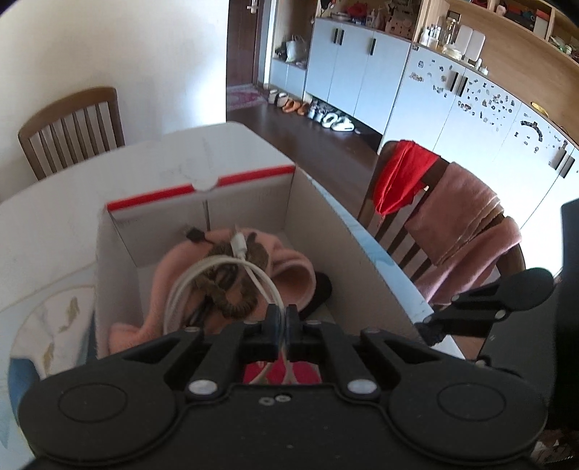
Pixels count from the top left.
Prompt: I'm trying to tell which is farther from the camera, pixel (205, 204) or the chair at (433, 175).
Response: The chair at (433, 175)

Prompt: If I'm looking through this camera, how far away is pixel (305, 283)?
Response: 23 centimetres

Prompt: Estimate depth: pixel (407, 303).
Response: 31 centimetres

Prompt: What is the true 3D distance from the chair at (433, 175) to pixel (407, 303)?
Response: 36 centimetres

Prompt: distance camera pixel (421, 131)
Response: 157 centimetres

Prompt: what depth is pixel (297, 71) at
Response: 227 centimetres

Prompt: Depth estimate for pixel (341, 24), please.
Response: 159 centimetres

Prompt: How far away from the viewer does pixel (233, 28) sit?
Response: 210 centimetres

